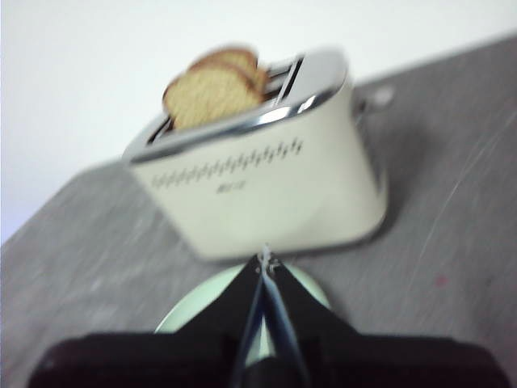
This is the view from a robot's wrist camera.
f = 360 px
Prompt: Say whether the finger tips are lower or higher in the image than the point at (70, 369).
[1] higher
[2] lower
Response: 1

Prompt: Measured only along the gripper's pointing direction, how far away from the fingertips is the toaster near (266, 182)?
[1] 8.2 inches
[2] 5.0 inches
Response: 1

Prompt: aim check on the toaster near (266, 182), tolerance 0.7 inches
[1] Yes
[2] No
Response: 2

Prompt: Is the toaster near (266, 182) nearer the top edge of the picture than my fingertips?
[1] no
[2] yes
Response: 2

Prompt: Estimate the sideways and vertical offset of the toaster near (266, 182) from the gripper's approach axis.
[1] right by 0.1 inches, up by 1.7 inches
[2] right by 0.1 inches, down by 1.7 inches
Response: 2

